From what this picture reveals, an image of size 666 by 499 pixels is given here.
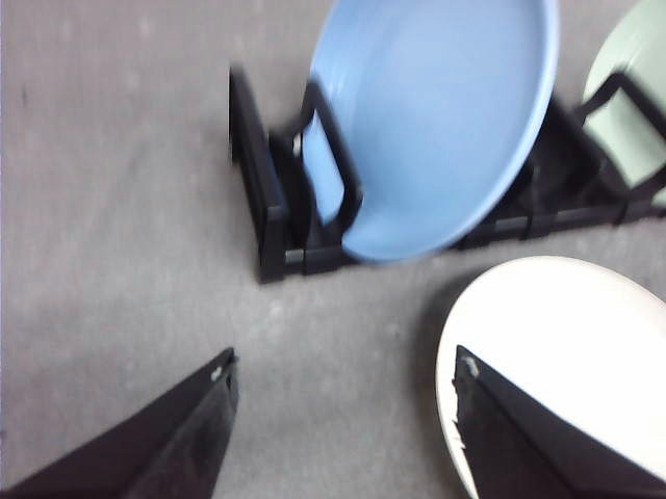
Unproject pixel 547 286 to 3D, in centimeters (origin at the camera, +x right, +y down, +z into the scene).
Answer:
(14.3, 2.7, 33.6)

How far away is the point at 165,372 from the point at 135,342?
2.6 centimetres

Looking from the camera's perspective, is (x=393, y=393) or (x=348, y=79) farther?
(x=348, y=79)

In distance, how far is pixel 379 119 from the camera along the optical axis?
1.067ft

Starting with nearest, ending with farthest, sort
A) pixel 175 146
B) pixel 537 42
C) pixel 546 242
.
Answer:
pixel 537 42
pixel 175 146
pixel 546 242

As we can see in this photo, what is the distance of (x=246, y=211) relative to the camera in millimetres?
340

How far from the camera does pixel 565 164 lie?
0.363 metres

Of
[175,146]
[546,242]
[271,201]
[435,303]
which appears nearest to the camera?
[271,201]

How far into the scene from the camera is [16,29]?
392mm

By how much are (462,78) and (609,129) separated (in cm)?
23.3

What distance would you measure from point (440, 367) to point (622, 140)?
0.932 feet

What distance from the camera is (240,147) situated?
33.2cm

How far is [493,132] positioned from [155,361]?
0.731ft

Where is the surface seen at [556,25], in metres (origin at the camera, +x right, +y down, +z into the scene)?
(0.090, -0.096, 0.204)

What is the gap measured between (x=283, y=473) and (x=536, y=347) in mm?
185

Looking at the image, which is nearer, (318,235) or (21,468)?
(21,468)

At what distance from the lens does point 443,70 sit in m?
0.279

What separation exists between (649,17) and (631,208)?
0.572 ft

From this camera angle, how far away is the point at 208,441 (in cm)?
10.1

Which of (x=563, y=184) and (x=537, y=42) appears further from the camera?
(x=563, y=184)

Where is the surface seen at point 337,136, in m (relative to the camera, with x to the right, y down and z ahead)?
(-0.006, -0.069, 0.290)

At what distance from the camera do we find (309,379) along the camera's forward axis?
0.284m

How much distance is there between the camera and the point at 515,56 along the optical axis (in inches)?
9.04
